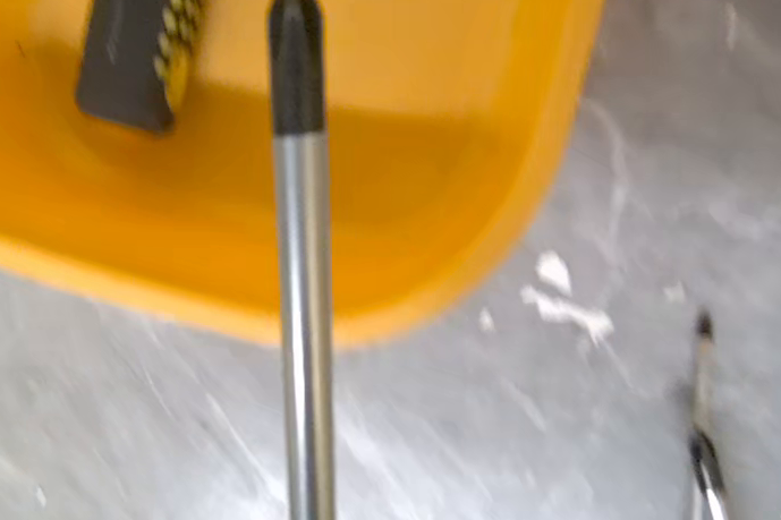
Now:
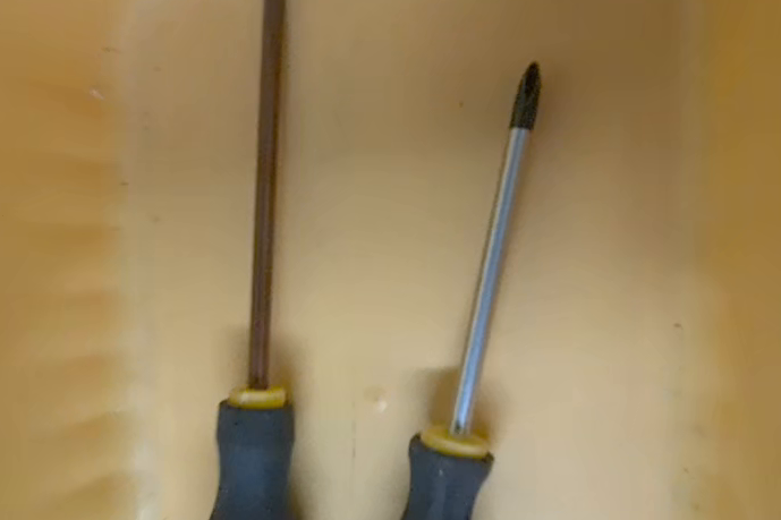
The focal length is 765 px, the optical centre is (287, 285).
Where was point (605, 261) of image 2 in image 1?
out of view
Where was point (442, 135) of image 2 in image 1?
out of view
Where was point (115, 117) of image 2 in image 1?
out of view
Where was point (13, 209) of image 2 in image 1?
out of view
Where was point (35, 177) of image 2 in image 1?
out of view
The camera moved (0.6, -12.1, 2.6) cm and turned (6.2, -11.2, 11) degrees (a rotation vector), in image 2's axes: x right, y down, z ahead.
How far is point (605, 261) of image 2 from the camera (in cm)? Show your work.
Match in image 1: out of view, so can't triangulate
Depth by eye: about 15.7 cm
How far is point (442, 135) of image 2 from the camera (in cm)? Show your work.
Match in image 1: out of view, so can't triangulate
Depth by eye: about 16.7 cm
